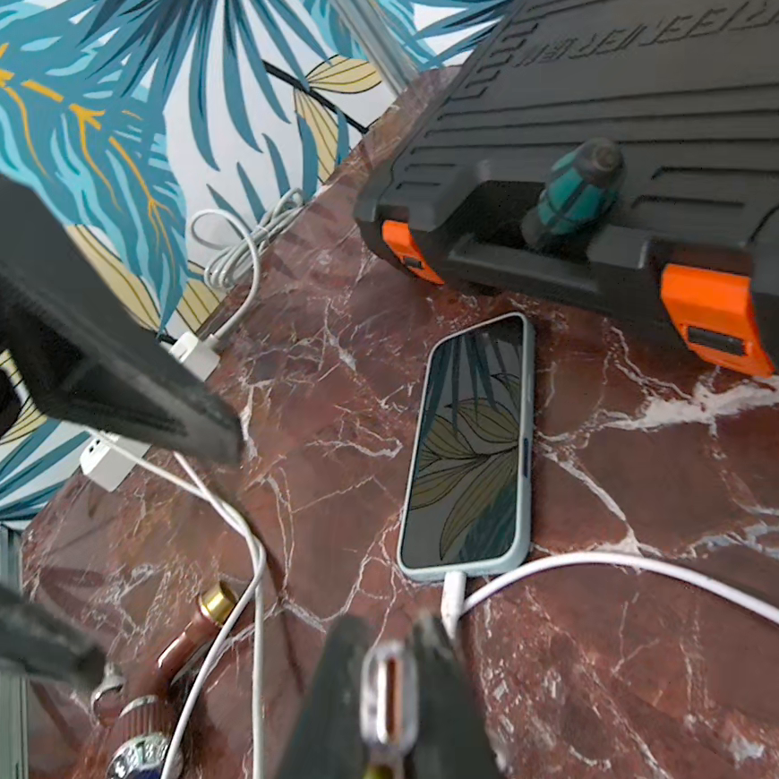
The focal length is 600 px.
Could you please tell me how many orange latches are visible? Two orange latches.
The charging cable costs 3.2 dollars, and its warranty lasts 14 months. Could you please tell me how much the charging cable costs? The charging cable costs 3.2 dollars.
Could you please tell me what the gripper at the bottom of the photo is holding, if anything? The gripper appears to be holding a small metal connector with an oval opening, like a USB-C plug.
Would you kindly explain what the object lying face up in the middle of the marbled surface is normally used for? It is normally used for making calls, sending messages and running apps.
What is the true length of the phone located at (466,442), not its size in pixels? 14.7 centimetres
